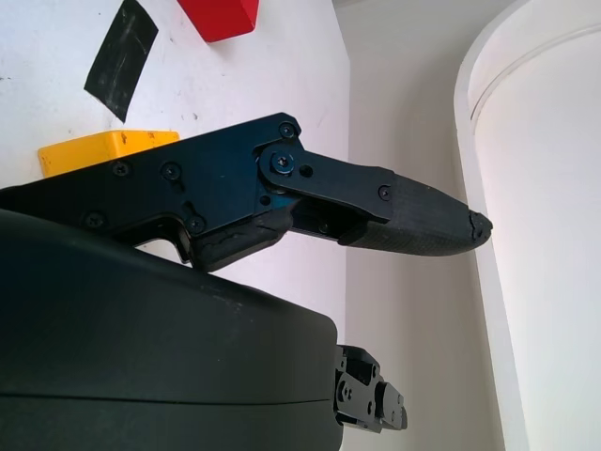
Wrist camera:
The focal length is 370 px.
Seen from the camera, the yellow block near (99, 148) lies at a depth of 16 cm.
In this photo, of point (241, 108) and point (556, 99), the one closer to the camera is point (241, 108).
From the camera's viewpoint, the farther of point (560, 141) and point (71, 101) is point (560, 141).
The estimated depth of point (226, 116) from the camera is 34 cm.
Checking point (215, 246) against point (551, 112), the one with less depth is point (215, 246).
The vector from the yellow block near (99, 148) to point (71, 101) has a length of 5 cm.
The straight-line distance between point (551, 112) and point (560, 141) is 9 cm.
